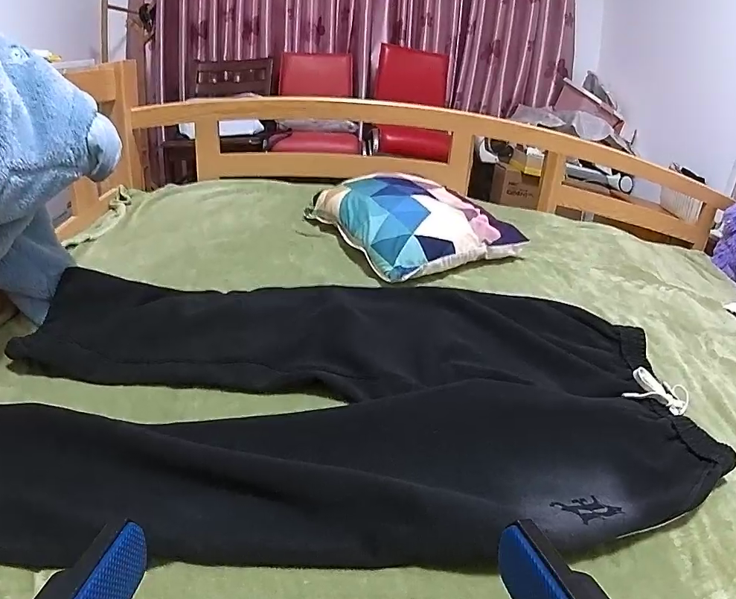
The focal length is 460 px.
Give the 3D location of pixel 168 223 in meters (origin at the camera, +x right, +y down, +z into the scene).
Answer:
(-0.430, -0.182, 0.937)

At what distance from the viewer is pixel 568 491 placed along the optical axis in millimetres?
403

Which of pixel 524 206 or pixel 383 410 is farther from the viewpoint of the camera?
pixel 524 206

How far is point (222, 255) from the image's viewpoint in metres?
0.807

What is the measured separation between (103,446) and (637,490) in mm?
555

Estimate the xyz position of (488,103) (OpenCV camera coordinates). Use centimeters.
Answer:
(69.6, -114.3, 240.4)

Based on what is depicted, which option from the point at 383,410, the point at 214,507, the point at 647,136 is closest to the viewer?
the point at 214,507

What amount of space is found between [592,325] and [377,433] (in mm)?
426

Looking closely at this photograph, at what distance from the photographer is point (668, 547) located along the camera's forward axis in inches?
13.58

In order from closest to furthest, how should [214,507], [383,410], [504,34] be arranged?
1. [214,507]
2. [383,410]
3. [504,34]

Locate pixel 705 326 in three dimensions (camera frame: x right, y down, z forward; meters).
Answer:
(0.768, 0.013, 0.837)

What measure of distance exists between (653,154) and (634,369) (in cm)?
189.2

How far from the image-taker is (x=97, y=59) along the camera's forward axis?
5.496 ft

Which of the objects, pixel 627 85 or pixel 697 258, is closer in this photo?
pixel 697 258

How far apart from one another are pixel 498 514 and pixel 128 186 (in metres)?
1.161

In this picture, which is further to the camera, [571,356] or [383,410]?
[571,356]

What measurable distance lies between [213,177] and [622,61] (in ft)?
7.698

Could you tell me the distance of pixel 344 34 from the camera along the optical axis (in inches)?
83.21

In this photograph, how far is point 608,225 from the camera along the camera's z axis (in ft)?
4.224

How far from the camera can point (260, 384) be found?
0.493 m

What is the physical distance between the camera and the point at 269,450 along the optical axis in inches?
15.71

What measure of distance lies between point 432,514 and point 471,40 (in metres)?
2.523

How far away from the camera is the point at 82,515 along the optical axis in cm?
30.8
